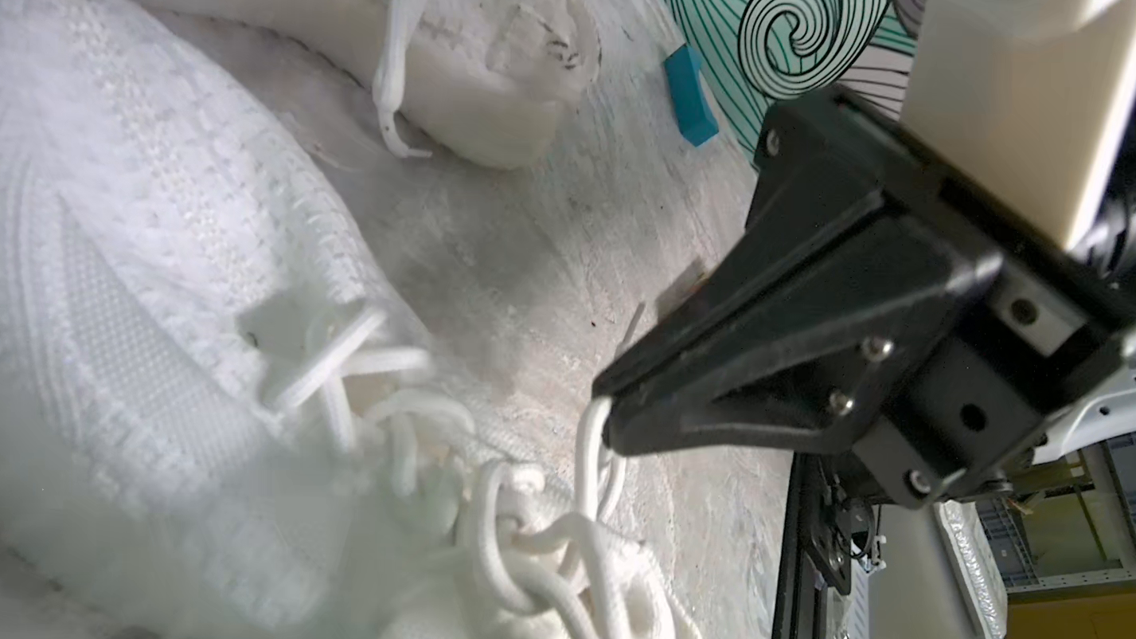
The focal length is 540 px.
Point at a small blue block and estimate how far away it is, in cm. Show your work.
Position in the image: (696, 120)
Endpoints: (677, 49), (702, 143)
Apparent size = √((702 − 677)² + (143 − 49)²) = 97 px
Real size ≈ 8.2 cm
Depth = focal length × real size / apparent size = 540 × 8.2 / 97 = 45.6 cm
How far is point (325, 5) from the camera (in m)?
0.166
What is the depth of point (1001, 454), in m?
0.132
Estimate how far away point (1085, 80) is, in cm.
9.7
